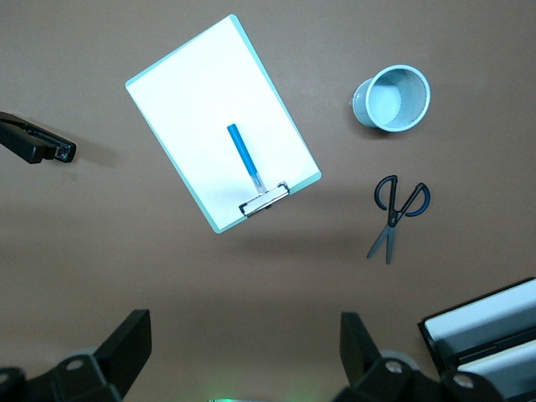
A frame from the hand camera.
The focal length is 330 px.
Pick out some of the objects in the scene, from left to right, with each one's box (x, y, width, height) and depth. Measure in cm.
- black stapler: [0, 111, 76, 53], 50.3 cm
- light blue clipboard: [126, 15, 195, 218], 55.5 cm
- blue pen: [227, 124, 39, 70], 54.7 cm
- light blue pencil cup: [352, 64, 78, 67], 53.8 cm
- scissors: [367, 175, 63, 89], 59.1 cm

